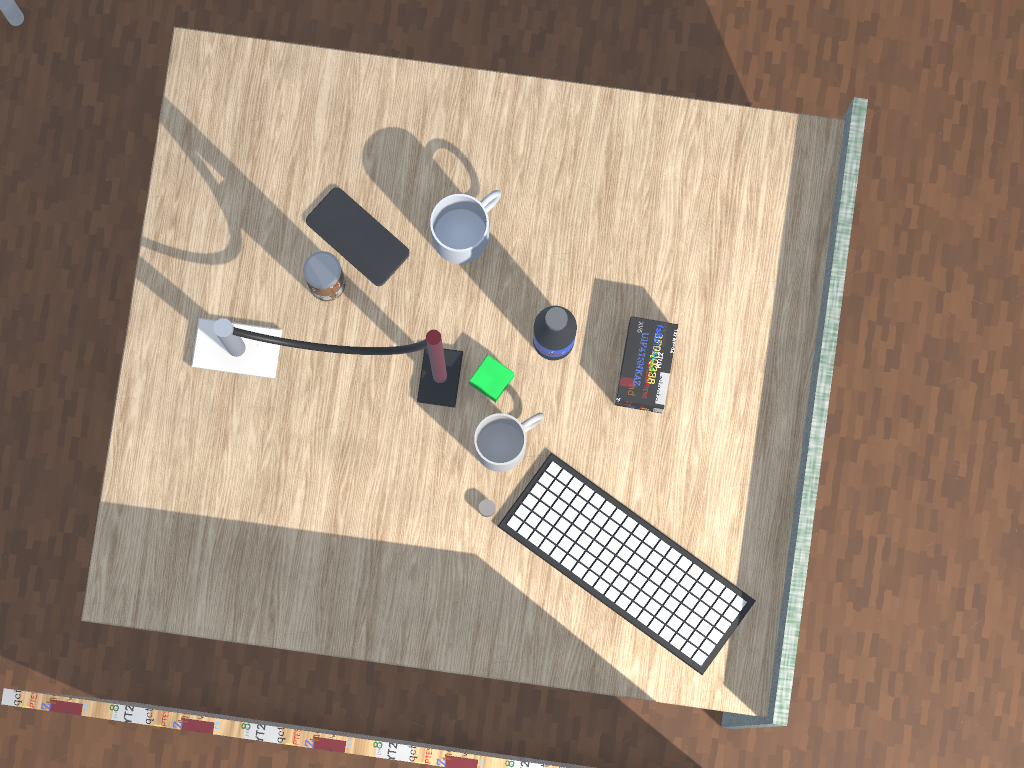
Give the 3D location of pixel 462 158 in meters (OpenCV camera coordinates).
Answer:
(-0.071, -0.325, 4.507)

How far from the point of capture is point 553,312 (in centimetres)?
424.9

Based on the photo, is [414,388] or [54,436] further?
[54,436]

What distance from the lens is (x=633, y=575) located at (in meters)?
4.426

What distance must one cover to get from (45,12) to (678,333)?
154.3 cm

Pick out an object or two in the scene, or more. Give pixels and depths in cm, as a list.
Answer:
- keyboard (626, 563): 442.8 cm
- bottle (554, 332): 428.4 cm

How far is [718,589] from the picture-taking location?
4421mm

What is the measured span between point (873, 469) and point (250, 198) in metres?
1.384

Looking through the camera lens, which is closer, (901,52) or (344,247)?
(344,247)

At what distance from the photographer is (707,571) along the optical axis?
442.7cm

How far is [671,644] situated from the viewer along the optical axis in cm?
441.5

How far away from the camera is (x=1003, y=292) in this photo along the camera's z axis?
5.403 m

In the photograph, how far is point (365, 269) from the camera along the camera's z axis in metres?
4.480

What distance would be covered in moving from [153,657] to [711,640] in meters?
1.278

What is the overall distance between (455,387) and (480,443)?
0.087 metres

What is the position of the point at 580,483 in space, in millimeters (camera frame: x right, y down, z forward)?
(97, 141, 4438)

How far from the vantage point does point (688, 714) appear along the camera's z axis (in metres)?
5.318
